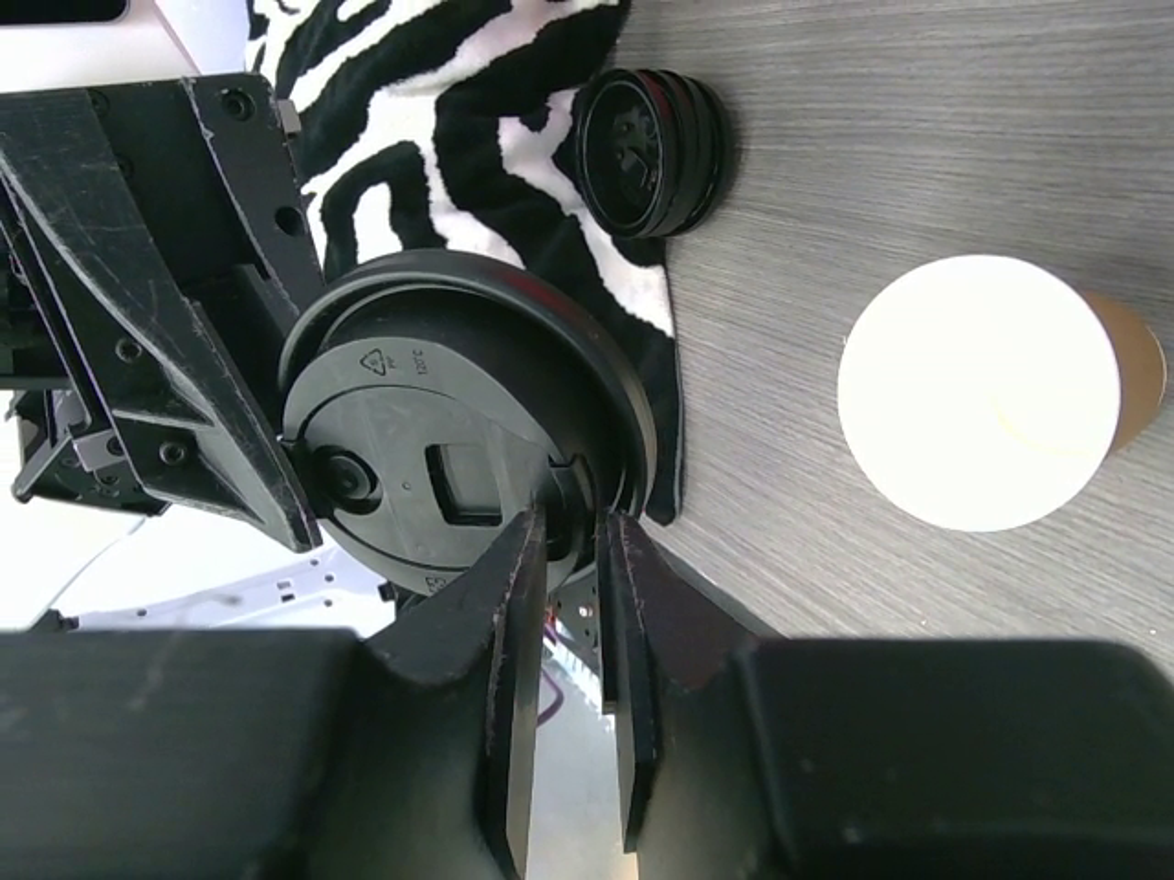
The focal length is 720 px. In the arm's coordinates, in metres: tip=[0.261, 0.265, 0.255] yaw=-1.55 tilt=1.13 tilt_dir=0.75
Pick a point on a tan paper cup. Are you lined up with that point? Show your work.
Tan paper cup: pixel (993, 384)
Going straight down, the gripper lands at: (955, 460)
Error right in the image ≈ 0.011 m
Error up in the image ≈ 0.026 m
Image right, in the arm's axes = (cos(yaw), sin(yaw)) = (cos(-1.55), sin(-1.55)) = (0.021, -1.000)
Image up, in the arm's axes = (-sin(yaw), cos(yaw)) = (1.000, 0.021)
Move = error right * image right + error up * image up = 0.011 * (0.021, -1.000) + 0.026 * (1.000, 0.021) = (0.026, -0.010) m
New position = tip + move = (0.261, 0.265) + (0.026, -0.010) = (0.287, 0.255) m
Length of the move = sqrt(0.026^2 + (-0.010)^2) = 0.028 m
Lined up (within 0.02 m)? 0.028 >= 0.02, so no
